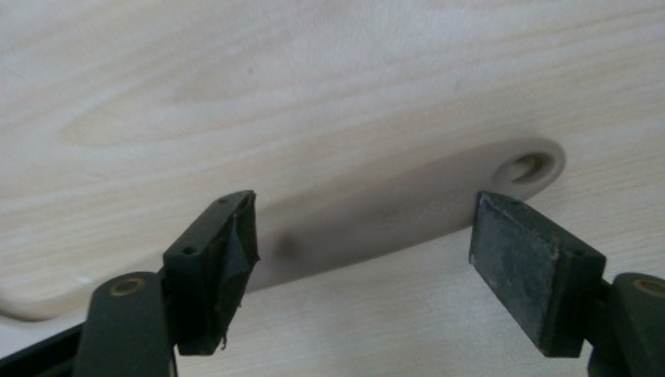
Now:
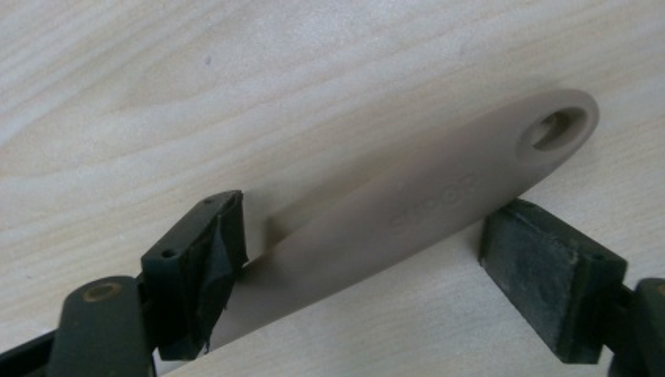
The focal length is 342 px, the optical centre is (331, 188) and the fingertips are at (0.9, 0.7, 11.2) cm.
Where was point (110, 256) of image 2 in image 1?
[146, 221]
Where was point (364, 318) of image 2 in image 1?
[352, 301]
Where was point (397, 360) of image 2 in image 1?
[376, 342]
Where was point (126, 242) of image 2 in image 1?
[161, 211]
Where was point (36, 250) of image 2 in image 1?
[86, 209]
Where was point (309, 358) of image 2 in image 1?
[301, 331]
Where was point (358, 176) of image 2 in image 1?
[361, 179]
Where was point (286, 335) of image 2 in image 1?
[283, 307]
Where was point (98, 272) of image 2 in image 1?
[133, 234]
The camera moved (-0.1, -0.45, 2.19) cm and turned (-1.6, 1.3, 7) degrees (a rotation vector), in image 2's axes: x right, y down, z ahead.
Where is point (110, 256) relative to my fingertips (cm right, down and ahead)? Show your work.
Same point in image 1: (146, 221)
Lens distortion: small
Corrected for the turn = (146, 221) rotated by (1.6, -1.3, -7) degrees = (141, 235)
Shift in x = 141 − 110 = 31 px
Pixels from centre = 141 − 331 = -190 px
Depth = (focal length × move right − pixels from centre × move ahead) / shift = (342 × (-0.1) − (-190) × 2.19) / 31 = (-34.2 − (-416.1)) / 31 = 381.9 / 31 = 12.3 cm
Right of the camera = (x − centre x) × depth / focal length = (110 − 331) × 12.3 / 342 = -7.9 cm
Down from the camera = (y − centre y) × depth / focal length = (256 − 188) × 12.3 / 342 = 2.4 cm
Offset = (right, down, depth) − fingertips = (-7.9, 2.4, 12.3) − (0.9, 0.7, 11.2) = (-8.8, 1.7, 1.1) cm
Would the fingertips close on that exact spot? no
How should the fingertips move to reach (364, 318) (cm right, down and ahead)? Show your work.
Same point in image 1: (352, 301)
Lens distortion: small
Corrected for the turn = (352, 301) rotated by (1.6, -1.3, -7) degrees = (357, 287)
Shift in y = 287 − 318 = -31 px
Pixels from centre = 287 − 188 = 99 px
Depth = (focal length × move down − pixels from centre × move ahead) / shift = (342 × (-0.45) − 99 × 2.19) / (-31) = (-153.9 − 216.81) / (-31) = -370.71 / (-31) = 12.0 cm
Right of the camera = (x − centre x) × depth / focal length = (364 − 331) × 12.0 / 342 = 1.2 cm
Down from the camera = (y − centre y) × depth / focal length = (318 − 188) × 12.0 / 342 = 4.6 cm
Offset = (right, down, depth) − fingertips = (1.2, 4.6, 12.0) − (0.9, 0.7, 11.2) = (0.3, 3.9, 0.8) cm
Would the fingertips close on that exact spot? no
